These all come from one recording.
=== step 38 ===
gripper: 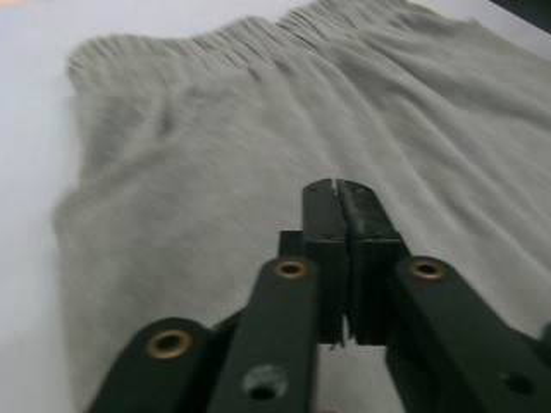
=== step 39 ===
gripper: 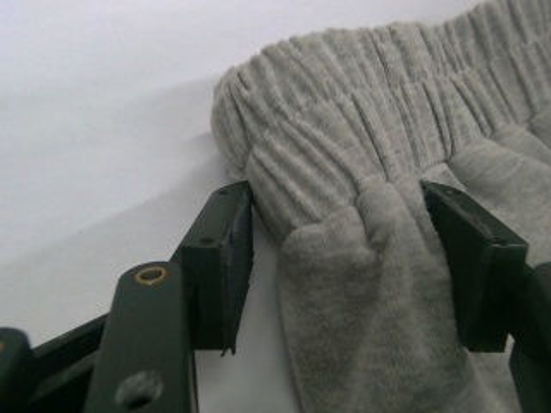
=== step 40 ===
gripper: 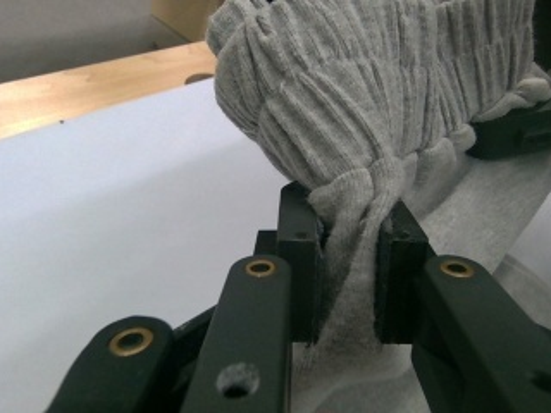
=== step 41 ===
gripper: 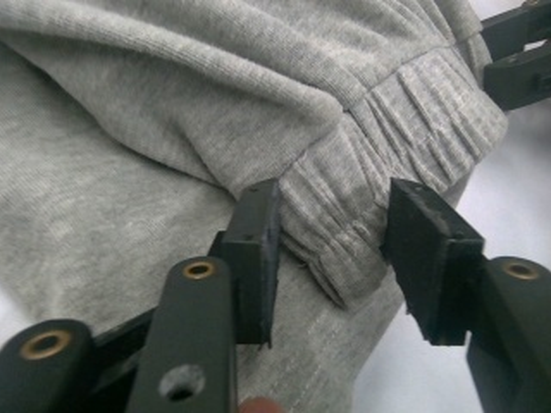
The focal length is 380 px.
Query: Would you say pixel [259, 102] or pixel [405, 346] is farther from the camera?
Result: pixel [405, 346]
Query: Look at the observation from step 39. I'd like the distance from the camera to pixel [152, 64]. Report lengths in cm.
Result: about 13.6 cm
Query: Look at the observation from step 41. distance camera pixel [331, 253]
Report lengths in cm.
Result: about 9.8 cm
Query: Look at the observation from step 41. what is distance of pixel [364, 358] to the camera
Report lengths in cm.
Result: about 10.4 cm
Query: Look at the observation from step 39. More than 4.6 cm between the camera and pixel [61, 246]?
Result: yes
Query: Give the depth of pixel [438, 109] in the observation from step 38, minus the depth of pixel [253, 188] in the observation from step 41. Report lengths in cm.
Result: 16.0 cm
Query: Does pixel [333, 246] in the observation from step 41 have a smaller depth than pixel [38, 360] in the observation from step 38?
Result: yes
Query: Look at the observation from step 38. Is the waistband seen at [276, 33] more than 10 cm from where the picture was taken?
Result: yes
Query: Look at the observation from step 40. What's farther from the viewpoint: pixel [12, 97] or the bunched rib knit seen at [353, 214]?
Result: pixel [12, 97]
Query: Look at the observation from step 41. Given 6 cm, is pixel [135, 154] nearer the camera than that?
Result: no
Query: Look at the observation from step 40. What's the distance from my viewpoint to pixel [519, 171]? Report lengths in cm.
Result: about 16.0 cm
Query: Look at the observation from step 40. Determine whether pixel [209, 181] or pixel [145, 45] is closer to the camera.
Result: pixel [209, 181]
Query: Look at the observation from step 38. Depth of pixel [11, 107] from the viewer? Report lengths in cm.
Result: about 20.0 cm
